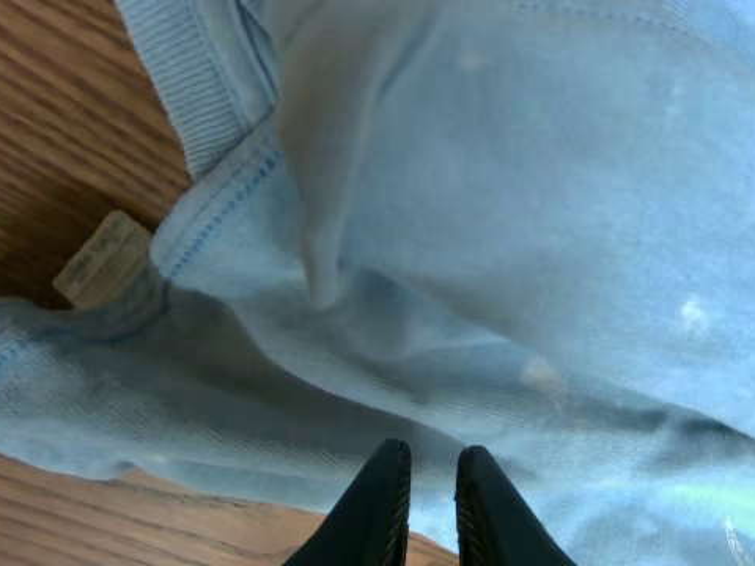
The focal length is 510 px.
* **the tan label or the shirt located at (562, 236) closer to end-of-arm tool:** The shirt.
